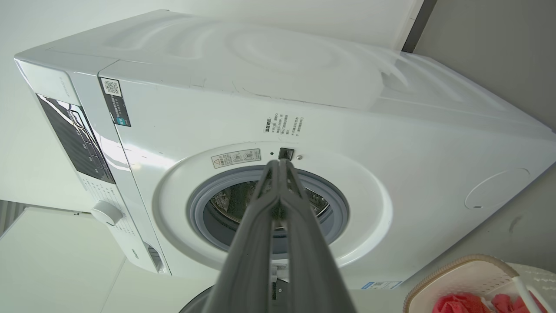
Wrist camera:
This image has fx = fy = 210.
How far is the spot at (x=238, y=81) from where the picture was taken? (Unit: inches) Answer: 11.0
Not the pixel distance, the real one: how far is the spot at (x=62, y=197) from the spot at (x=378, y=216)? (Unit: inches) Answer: 65.8
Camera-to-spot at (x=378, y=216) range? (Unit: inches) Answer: 17.5
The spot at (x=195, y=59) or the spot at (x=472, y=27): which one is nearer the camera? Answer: spot at (x=195, y=59)
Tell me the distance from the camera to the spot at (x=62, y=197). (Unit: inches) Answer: 47.8
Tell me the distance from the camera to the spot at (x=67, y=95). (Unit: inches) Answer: 10.3
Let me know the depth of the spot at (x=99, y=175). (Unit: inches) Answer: 14.2
